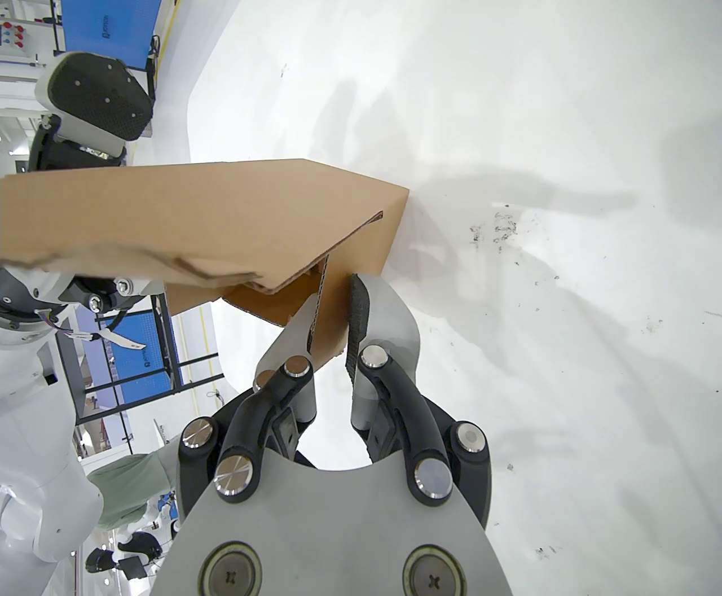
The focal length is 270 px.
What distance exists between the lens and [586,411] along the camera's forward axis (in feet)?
0.402

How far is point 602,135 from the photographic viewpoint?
10.2 centimetres

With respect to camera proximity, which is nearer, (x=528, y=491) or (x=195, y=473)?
(x=195, y=473)

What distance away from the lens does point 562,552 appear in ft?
0.445

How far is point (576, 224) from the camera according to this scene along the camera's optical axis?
11.6 cm

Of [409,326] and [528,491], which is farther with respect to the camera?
[528,491]

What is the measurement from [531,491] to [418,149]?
0.714 ft

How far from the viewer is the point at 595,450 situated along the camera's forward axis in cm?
12.1

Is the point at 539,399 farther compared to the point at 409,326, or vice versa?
the point at 539,399

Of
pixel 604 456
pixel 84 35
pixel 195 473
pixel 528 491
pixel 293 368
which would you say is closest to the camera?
pixel 195 473

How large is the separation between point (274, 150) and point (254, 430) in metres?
0.308

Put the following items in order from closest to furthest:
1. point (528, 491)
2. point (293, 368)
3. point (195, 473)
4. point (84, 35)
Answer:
1. point (195, 473)
2. point (293, 368)
3. point (528, 491)
4. point (84, 35)

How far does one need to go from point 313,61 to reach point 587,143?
227 millimetres

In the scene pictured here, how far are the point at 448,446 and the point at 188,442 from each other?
0.215ft

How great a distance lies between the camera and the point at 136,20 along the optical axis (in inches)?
100.87

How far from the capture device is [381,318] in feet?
0.313

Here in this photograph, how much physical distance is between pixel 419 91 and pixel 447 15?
0.040 meters

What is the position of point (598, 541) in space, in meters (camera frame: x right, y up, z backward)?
(0.133, -0.132, -0.122)

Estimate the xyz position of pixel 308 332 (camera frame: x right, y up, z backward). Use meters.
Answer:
(-0.015, -0.016, -0.104)

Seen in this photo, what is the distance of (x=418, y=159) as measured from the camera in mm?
171

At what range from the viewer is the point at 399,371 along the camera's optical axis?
77 millimetres

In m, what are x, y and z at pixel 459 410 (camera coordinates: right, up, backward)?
(0.075, -0.081, -0.177)

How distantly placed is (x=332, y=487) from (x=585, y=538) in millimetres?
176
